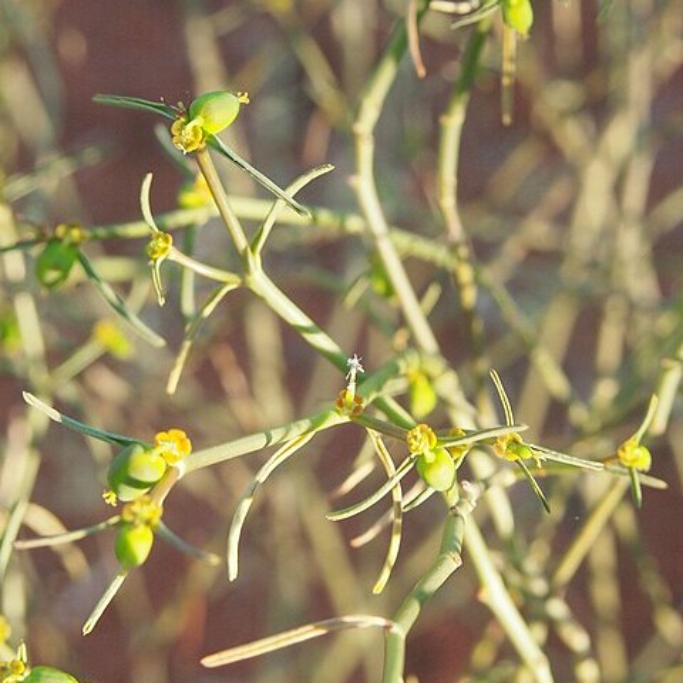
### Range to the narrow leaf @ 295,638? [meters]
0.18 meters.

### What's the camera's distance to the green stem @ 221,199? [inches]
7 inches.

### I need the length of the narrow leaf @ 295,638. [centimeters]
2 centimeters.

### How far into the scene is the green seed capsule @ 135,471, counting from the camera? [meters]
0.17 meters.

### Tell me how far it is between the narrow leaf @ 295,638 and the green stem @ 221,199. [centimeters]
4 centimeters.

